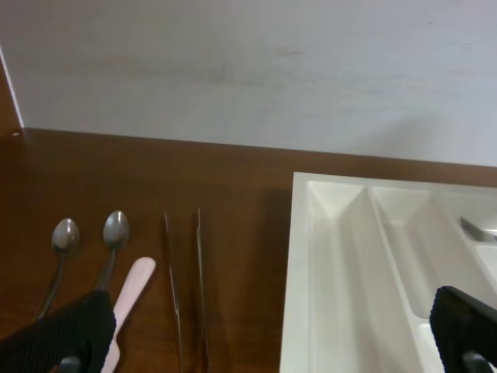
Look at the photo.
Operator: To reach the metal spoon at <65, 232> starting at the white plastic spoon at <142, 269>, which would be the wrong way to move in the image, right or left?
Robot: right
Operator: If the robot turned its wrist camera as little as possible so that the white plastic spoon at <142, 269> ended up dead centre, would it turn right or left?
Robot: left
